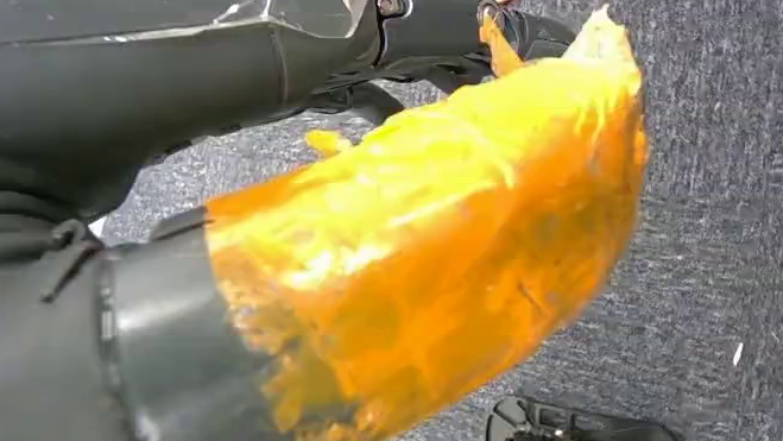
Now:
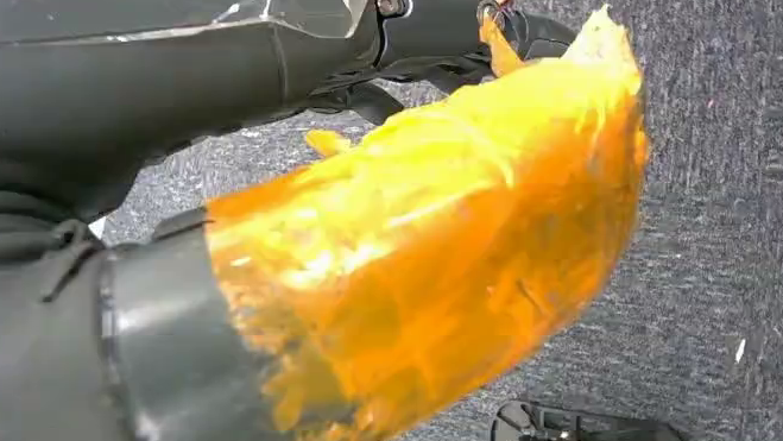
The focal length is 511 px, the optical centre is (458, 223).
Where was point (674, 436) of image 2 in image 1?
[668, 437]
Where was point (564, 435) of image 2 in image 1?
[559, 432]
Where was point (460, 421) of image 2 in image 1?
[456, 414]
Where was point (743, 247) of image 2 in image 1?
[744, 251]
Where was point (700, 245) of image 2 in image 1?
[701, 247]
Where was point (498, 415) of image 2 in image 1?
[494, 410]
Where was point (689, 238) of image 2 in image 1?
[691, 240]
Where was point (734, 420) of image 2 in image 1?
[729, 423]
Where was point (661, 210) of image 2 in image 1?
[663, 211]
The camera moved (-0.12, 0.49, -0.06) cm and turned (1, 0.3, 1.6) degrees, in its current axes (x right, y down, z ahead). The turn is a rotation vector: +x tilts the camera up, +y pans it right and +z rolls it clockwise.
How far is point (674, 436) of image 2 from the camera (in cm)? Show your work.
Same point in image 1: (668, 437)
Lens distortion: small
Without the rotation = (668, 437) rotated by (-1, -0.3, -1.6) degrees = (672, 441)
Shift in y = 441 - 436 = 5 px, too small to triangulate
Depth ≈ 49.3 cm
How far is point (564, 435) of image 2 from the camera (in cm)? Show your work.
Same point in image 1: (559, 432)
Lens distortion: small
Without the rotation = (559, 432) rotated by (-1, -0.3, -1.6) degrees = (563, 439)
Shift in y = 439 - 435 = 4 px, too small to triangulate
Depth ≈ 50.2 cm
